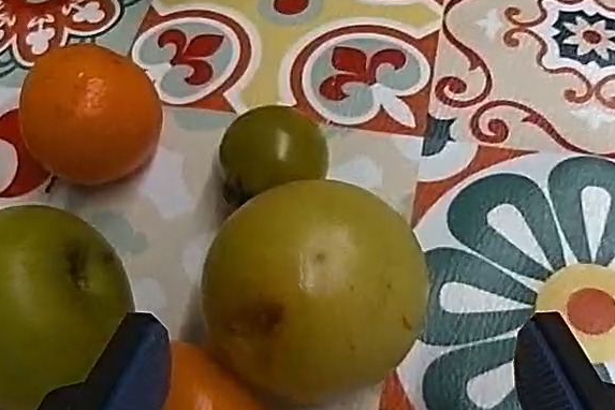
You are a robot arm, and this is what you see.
Which way along the image's horizontal axis does the yellow-green pear-like fruit located at (315, 290) need to go to meet the green apple? Reply with left or right.
Left
Is the yellow-green pear-like fruit located at (315, 290) less broad than 3 inches?
Yes
